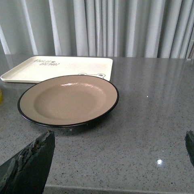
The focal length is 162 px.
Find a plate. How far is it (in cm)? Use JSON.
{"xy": [69, 101], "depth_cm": 40.4}
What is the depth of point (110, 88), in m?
0.40
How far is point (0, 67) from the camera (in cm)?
67.1
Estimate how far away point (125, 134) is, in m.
0.33
